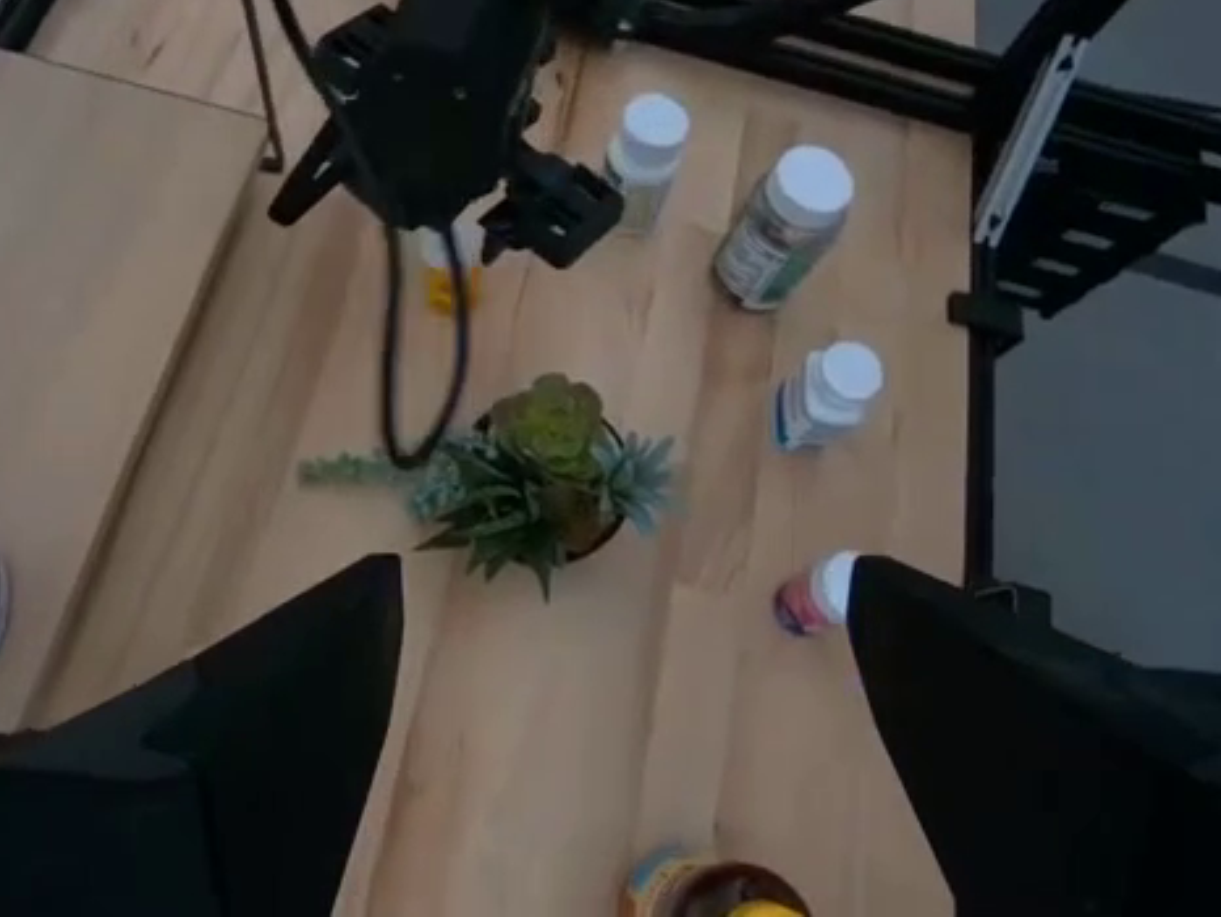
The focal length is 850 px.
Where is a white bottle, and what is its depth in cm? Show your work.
Pixel: (645, 148)
Edge pixels: (606, 152), (674, 174)
Size in pixels = √((674 - 606)² + (174 - 152)²) = 71 px
Real size ≈ 4.7 cm
Distance from the camera = focal length × real size / size in pixels = 850 × 4.7 / 71 = 56.3 cm
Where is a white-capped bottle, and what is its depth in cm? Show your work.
Pixel: (779, 239)
Edge pixels: (736, 303), (835, 154)
Size in pixels = √((835 - 736)² + (303 - 154)²) = 179 px
Real size ≈ 11.8 cm
Distance from the camera = focal length × real size / size in pixels = 850 × 11.8 / 179 = 56.0 cm
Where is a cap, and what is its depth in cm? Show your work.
Pixel: (808, 192)
Edge pixels: (773, 169), (846, 205)
Size in pixels = √((846 - 773)² + (205 - 169)²) = 81 px
Real size ≈ 5.0 cm
Distance from the camera = focal length × real size / size in pixels = 850 × 5.0 / 81 = 52.5 cm
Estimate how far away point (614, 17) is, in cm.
67.4
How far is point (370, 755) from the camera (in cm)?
9.5
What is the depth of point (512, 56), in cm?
33.2
